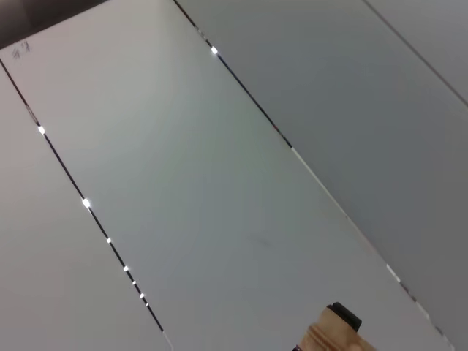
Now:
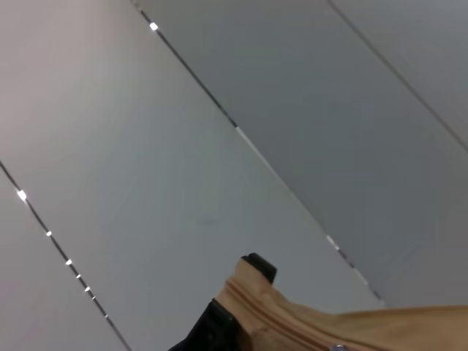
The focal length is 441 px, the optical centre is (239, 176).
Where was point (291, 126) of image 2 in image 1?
[353, 154]
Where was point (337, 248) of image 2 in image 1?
[398, 280]
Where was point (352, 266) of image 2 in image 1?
[415, 300]
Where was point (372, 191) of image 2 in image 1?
[439, 224]
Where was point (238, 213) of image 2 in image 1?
[295, 239]
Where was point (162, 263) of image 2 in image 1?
[218, 285]
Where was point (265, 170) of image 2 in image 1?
[323, 196]
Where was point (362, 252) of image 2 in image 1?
[425, 288]
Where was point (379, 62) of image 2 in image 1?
[451, 93]
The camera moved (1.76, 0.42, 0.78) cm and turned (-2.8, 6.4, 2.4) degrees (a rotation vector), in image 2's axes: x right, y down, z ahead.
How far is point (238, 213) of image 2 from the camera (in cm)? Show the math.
Match in image 1: (295, 239)
Lens distortion: small
Corrected for the turn = (295, 239) rotated by (2.8, -6.4, -2.4) degrees = (247, 215)
Disparity in x = 247 − 238 = 9 px, too small to triangulate
Estimated depth ≈ 84.0 cm
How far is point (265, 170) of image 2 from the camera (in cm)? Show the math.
Match in image 1: (323, 196)
Lens distortion: small
Corrected for the turn = (323, 196) rotated by (2.8, -6.4, -2.4) degrees = (273, 172)
Disparity in x = 273 − 265 = 8 px, too small to triangulate
Estimated depth ≈ 87.5 cm
